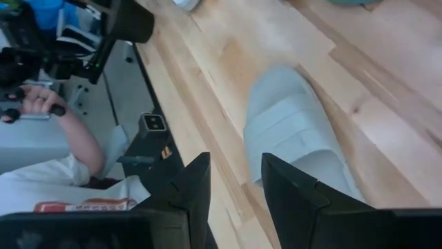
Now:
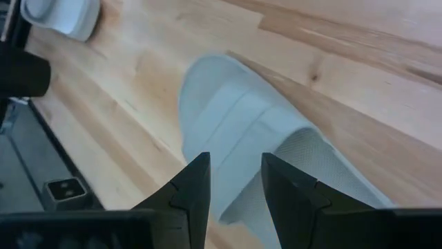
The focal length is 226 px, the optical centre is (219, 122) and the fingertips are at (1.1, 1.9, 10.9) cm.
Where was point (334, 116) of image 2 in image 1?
[357, 143]
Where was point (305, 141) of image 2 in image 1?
[325, 158]
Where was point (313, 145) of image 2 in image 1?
[330, 162]
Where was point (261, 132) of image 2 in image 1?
[297, 140]
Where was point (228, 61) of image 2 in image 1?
[295, 77]
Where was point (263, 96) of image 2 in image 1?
[308, 117]
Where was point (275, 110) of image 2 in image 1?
[313, 131]
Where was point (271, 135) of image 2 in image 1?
[303, 148]
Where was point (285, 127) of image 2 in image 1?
[314, 145]
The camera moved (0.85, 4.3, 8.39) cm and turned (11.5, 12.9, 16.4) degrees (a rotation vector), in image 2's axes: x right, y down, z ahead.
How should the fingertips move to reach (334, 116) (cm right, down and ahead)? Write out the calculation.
Match in image 1: (357, 143)
Lens distortion: small
Corrected for the turn = (357, 143) rotated by (-11.5, -12.9, -16.4) degrees = (304, 155)
Disparity in y = 155 - 116 = 39 px
Pixels from centre = 155 - 122 = 33 px
Depth = (focal length · move down - pixels from centre · move ahead) / disparity = (226 · 4.3 - 33 · 8.39) / 39 = (971.8 - 276.87) / 39 = 694.93 / 39 = 17.8 cm
Right of the camera = (x - centre x) · depth / focal length = (334 - 219) · 17.8 / 226 = 9.1 cm
Down from the camera = (y - centre y) · depth / focal length = (116 - 122) · 17.8 / 226 = -0.5 cm
Offset = (right, down, depth) - fingertips = (9.1, -0.5, 17.8) - (1.1, 1.9, 10.9) = (8.0, -2.4, 6.9) cm
Between the fingers? no
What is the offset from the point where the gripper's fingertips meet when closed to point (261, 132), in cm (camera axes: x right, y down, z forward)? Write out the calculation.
Match in image 1: (297, 140)
Lens distortion: small
Corrected for the turn = (297, 140) rotated by (-11.5, -12.9, -16.4) degrees = (253, 169)
Disparity in y = 169 - 132 = 37 px
Pixels from centre = 169 - 122 = 47 px
Depth = (focal length · move down - pixels from centre · move ahead) / disparity = (226 · 4.3 - 47 · 8.39) / 37 = (971.8 - 394.33) / 37 = 577.47 / 37 = 15.6 cm
Right of the camera = (x - centre x) · depth / focal length = (261 - 219) · 15.6 / 226 = 2.9 cm
Down from the camera = (y - centre y) · depth / focal length = (132 - 122) · 15.6 / 226 = 0.7 cm
Offset = (right, down, depth) - fingertips = (2.9, 0.7, 15.6) - (1.1, 1.9, 10.9) = (1.8, -1.2, 4.7) cm
Between the fingers? no
